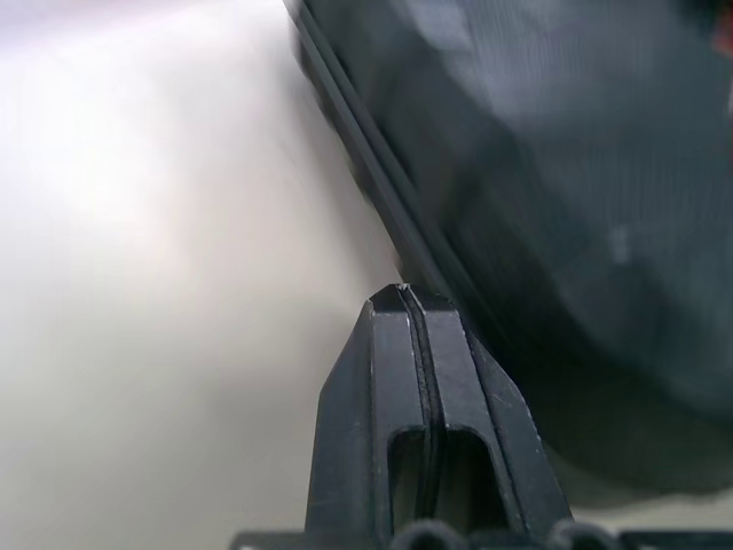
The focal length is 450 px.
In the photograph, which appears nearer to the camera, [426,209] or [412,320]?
[412,320]

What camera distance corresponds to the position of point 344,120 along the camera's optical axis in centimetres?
13.5

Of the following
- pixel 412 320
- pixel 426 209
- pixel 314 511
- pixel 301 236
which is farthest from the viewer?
pixel 301 236

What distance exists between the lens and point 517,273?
8.3 cm

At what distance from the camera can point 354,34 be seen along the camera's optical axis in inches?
5.09

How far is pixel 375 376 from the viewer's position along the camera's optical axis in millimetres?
64

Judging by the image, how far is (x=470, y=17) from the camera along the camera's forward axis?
0.11 m

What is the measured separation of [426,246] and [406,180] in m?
0.02

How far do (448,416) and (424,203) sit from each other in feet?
0.19

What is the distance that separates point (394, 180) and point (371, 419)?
0.233 feet

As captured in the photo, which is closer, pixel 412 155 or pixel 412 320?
pixel 412 320

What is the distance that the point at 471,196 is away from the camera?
0.09 meters

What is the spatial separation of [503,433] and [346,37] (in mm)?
121

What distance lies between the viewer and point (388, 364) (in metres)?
0.07

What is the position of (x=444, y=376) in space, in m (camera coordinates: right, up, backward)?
(0.012, -0.014, -0.065)

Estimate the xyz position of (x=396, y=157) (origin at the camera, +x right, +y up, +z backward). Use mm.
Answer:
(8, 30, -114)

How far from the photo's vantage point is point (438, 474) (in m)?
0.06

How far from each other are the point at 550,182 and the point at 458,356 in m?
0.04

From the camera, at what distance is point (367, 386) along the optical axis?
0.212ft

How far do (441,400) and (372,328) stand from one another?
0.64 inches

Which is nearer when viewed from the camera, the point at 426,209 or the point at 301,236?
the point at 426,209

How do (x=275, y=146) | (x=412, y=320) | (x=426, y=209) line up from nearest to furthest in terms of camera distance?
(x=412, y=320), (x=426, y=209), (x=275, y=146)

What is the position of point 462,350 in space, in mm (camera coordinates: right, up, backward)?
(15, -11, -69)
